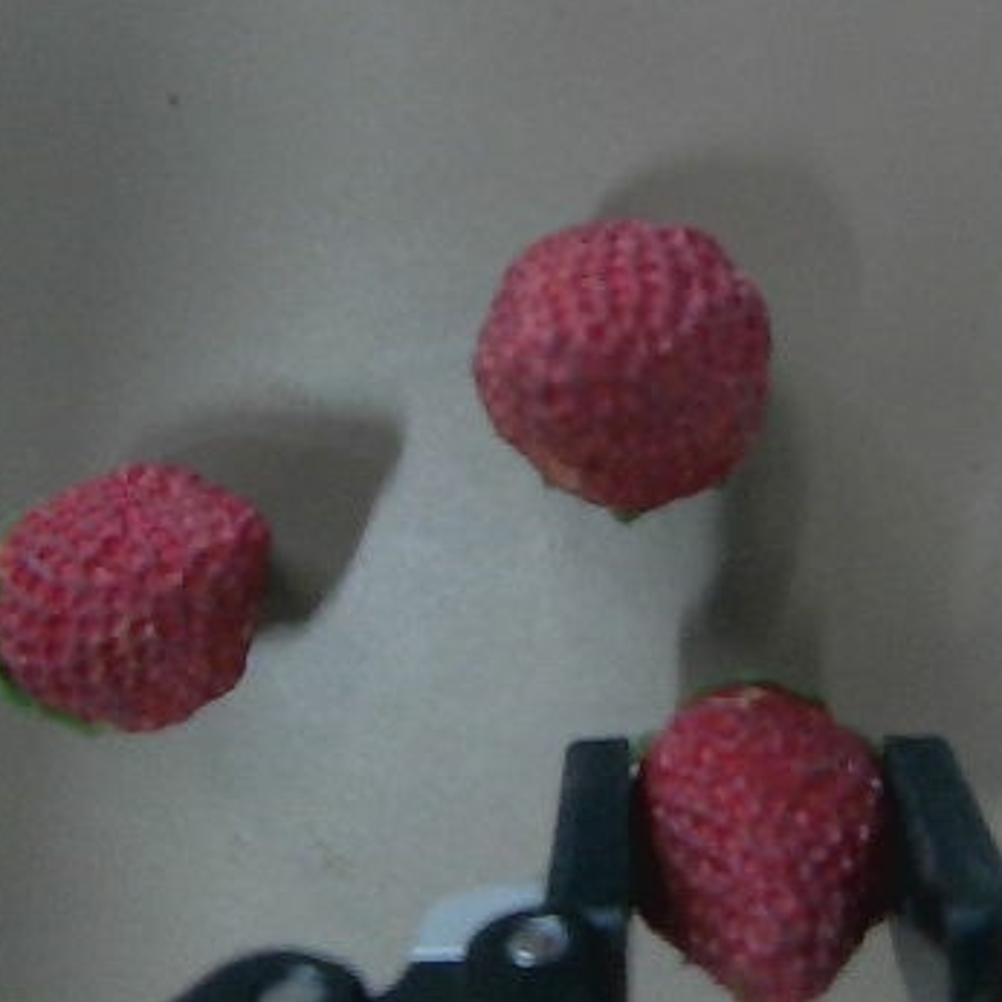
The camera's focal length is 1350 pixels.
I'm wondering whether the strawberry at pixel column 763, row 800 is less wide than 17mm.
No

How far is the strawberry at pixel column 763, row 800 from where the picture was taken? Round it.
~14cm

